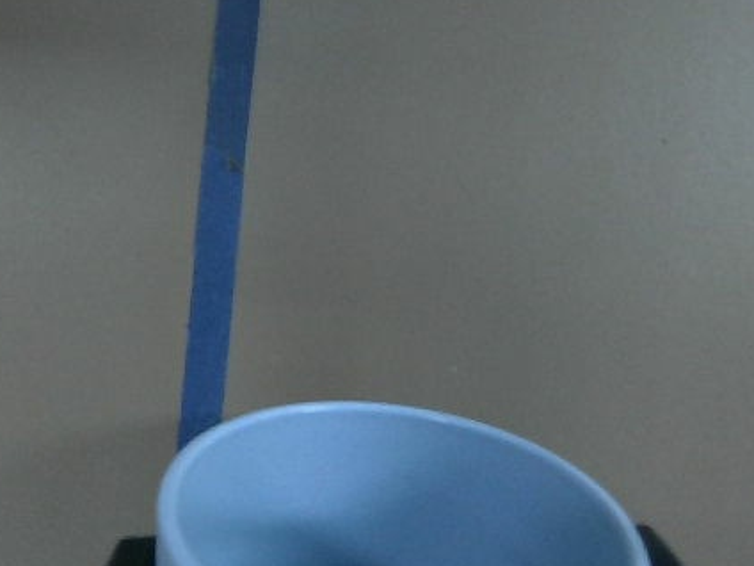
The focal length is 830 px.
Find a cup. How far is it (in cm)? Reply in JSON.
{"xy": [347, 543], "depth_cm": 16.2}
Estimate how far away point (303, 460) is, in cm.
16.3
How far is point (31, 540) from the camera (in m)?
0.197
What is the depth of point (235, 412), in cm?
20.0
